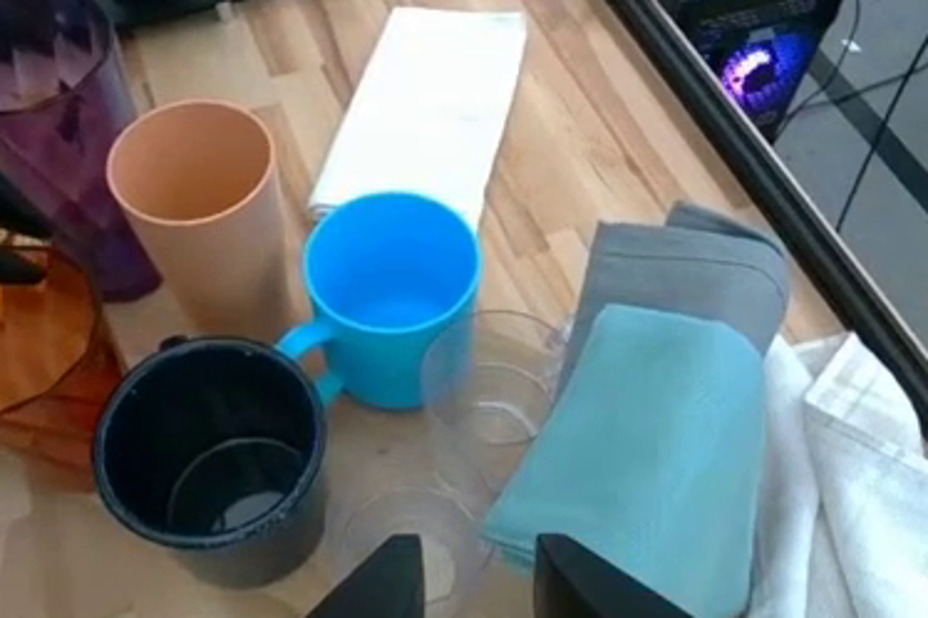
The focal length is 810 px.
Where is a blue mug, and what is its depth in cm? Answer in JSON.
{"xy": [395, 246], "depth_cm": 43.9}
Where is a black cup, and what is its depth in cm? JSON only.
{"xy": [212, 423], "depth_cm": 43.0}
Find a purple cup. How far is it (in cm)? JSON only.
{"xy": [18, 53], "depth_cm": 38.7}
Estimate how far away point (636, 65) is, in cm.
65.5
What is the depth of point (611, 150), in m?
0.612
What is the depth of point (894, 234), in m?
1.700
